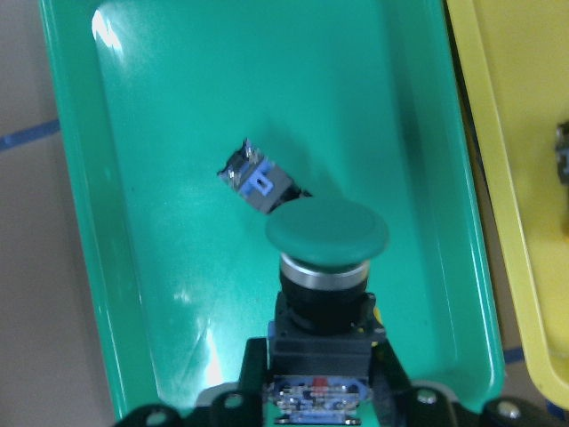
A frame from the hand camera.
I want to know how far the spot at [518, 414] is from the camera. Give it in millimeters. Depth: 101 mm.
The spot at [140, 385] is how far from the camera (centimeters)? Estimated at 27.9 cm.
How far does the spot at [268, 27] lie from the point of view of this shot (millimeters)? 278 mm, roughly.
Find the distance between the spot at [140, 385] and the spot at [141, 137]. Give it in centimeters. Looks like 17.0 cm.
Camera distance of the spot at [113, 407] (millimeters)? 295 mm, roughly.
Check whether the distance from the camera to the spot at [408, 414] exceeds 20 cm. No
